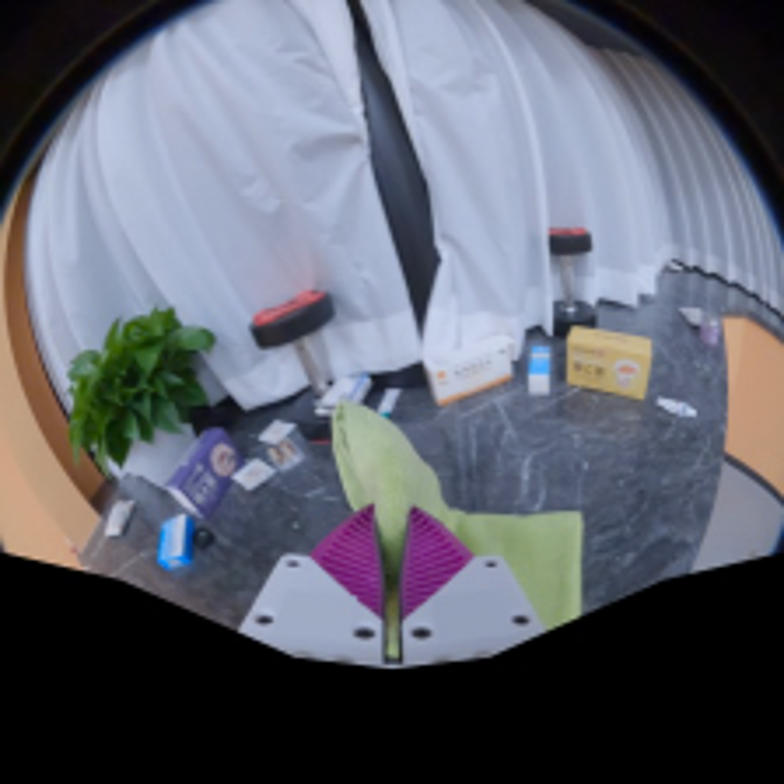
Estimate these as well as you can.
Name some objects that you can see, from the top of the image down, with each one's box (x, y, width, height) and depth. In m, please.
- red black dumbbell: [550, 228, 48, 108], 0.555 m
- red black dumbbell: [252, 290, 84, 151], 0.480 m
- yellow box: [567, 326, 84, 73], 0.452 m
- white orange box: [424, 336, 90, 70], 0.577 m
- blue white small box: [528, 346, 25, 50], 0.565 m
- small white packet: [378, 388, 24, 28], 0.656 m
- small white packet: [259, 420, 35, 28], 0.678 m
- purple box: [168, 427, 74, 91], 0.479 m
- small white packet: [266, 438, 38, 34], 0.583 m
- small white packet: [231, 458, 45, 32], 0.554 m
- blue white small box: [158, 514, 38, 56], 0.409 m

